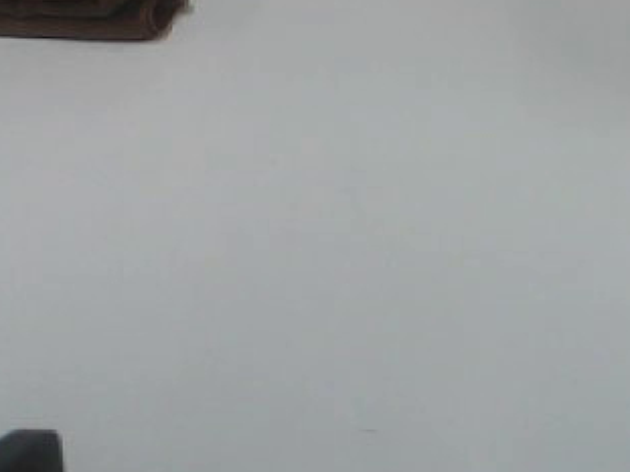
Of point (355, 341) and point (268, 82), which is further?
point (268, 82)

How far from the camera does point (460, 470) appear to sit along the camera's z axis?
0.375 meters

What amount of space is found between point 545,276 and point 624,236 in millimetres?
43

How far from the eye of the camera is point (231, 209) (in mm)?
462

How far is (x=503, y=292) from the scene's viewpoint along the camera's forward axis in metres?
0.422

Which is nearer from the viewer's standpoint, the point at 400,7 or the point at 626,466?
the point at 626,466

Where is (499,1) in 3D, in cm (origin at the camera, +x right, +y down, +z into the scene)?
(9.9, -12.6, 53.6)

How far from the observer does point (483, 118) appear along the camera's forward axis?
484 millimetres

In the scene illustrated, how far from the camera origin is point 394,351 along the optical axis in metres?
0.409

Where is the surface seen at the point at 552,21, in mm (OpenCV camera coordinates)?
(124, -113, 523)

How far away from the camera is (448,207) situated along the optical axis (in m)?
0.452

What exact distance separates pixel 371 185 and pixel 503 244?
68 mm

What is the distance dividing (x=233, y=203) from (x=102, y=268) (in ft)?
0.207

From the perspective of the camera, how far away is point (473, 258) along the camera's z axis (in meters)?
0.434

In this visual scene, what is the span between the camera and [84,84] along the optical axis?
1.702 feet

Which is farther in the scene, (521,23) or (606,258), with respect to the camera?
(521,23)

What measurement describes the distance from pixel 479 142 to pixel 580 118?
52 millimetres

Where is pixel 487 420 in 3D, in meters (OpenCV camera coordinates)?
(0.066, 0.071, 0.386)

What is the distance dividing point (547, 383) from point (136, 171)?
213 mm

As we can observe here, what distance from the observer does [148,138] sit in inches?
19.40

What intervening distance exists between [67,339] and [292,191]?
11.5cm
